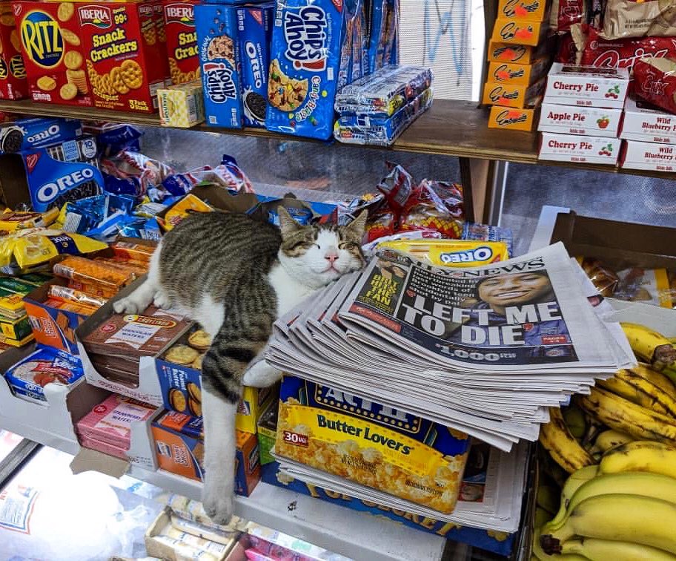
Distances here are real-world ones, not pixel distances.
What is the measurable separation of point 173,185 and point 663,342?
163cm

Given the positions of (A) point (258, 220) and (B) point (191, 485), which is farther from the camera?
(A) point (258, 220)

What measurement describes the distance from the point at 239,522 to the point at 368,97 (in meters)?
1.21

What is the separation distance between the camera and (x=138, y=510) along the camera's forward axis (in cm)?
166

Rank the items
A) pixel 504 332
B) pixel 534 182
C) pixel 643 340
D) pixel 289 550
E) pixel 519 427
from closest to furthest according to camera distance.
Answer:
pixel 519 427
pixel 504 332
pixel 643 340
pixel 289 550
pixel 534 182

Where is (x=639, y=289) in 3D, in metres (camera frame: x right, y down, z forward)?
(0.81, 0.03, 1.43)

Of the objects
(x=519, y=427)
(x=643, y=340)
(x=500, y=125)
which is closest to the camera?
(x=519, y=427)

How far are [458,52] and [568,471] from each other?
4.44 feet

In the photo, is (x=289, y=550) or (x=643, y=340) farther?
(x=289, y=550)

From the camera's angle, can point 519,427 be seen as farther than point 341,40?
No

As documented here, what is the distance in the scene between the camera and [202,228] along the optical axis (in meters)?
1.52

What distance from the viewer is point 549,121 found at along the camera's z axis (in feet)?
3.57

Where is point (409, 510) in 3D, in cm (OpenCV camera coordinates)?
(12, 39, 89)

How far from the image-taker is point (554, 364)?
77 centimetres

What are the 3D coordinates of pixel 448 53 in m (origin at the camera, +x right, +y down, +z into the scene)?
(0.37, -0.76, 1.77)

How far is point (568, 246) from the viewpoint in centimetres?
152

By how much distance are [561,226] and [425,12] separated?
839 mm

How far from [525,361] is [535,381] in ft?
0.14

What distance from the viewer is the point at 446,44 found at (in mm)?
1760

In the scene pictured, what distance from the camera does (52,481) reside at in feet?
5.43

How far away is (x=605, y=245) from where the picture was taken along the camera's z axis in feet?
5.13

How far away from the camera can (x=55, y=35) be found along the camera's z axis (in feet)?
5.04

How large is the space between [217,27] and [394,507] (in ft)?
3.64
